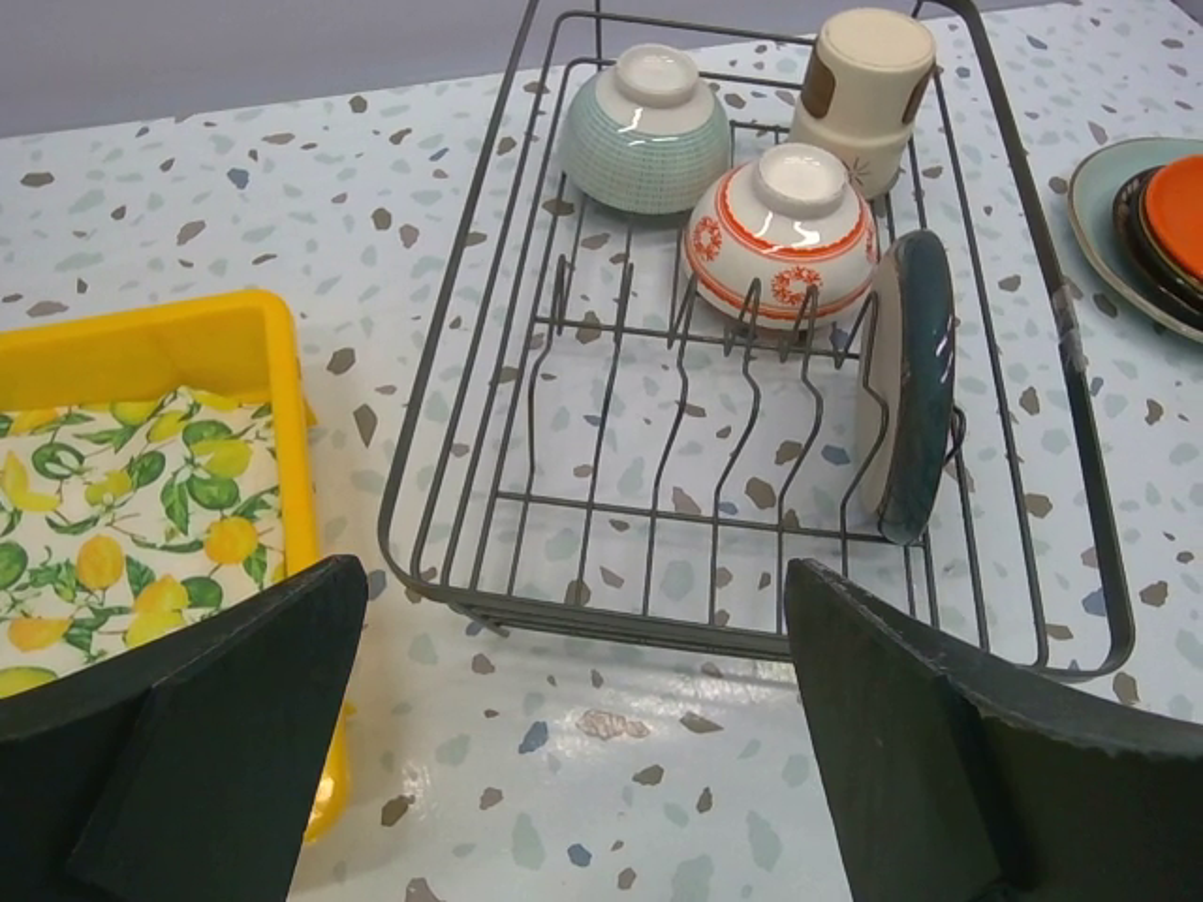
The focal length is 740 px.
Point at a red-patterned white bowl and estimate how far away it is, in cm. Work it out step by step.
Position in the image: (782, 220)
Opposite edges: (698, 288), (868, 203)
Size in pixels = √((868 − 698)² + (288 − 203)²) = 190 px
Actual size ≈ 10.2 cm
Depth = focal length × actual size / size in pixels = 740 × 10.2 / 190 = 39.7 cm
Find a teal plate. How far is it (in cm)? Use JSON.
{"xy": [1109, 168], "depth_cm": 49.7}
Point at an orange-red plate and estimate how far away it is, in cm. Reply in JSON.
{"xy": [1175, 188], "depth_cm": 45.7}
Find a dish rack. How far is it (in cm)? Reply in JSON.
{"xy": [621, 455], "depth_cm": 38.7}
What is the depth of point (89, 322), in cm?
33.3
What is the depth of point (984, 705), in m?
0.075
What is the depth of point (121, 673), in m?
0.087
